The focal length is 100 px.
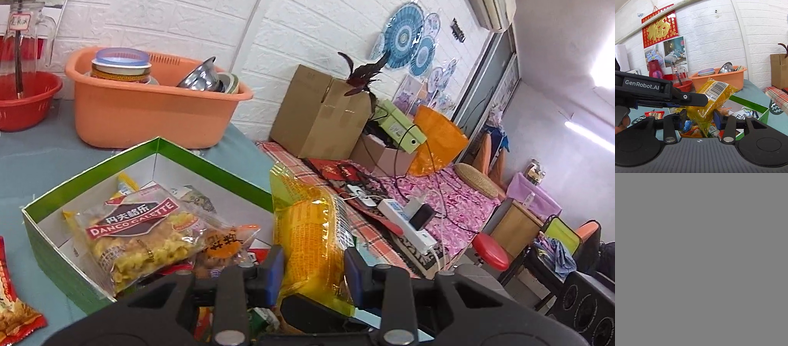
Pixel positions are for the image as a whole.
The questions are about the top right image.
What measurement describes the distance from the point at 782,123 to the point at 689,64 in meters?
0.701

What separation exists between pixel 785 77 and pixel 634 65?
1328mm

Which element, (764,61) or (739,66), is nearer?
(739,66)

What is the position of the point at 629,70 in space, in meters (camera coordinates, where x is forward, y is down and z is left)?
(0.761, -0.158, 0.697)

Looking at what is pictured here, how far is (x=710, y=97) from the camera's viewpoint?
144mm

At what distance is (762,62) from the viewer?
25.79 inches

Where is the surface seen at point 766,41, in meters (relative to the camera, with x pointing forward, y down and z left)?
(0.595, -0.357, -0.506)

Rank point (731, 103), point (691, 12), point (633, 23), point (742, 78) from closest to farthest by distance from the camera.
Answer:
1. point (731, 103)
2. point (742, 78)
3. point (691, 12)
4. point (633, 23)

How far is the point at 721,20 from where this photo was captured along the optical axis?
2.017ft

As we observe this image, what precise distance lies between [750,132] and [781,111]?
307 millimetres

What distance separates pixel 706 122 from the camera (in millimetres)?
134

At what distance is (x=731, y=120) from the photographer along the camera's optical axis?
0.084m

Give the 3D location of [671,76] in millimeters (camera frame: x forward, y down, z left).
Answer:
(779, -83, 242)

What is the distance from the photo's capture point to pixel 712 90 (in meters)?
0.150

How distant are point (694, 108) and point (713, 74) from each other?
455 millimetres

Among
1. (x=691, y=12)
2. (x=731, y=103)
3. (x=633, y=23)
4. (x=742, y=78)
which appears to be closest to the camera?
(x=731, y=103)

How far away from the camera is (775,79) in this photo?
23.56 inches

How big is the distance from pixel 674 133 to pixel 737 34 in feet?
2.497

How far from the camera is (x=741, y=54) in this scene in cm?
66.9

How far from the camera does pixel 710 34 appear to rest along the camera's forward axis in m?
0.664

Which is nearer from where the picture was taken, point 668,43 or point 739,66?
point 739,66

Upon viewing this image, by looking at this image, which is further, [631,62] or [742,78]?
[631,62]

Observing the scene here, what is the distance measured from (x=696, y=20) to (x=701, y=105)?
29.30 inches
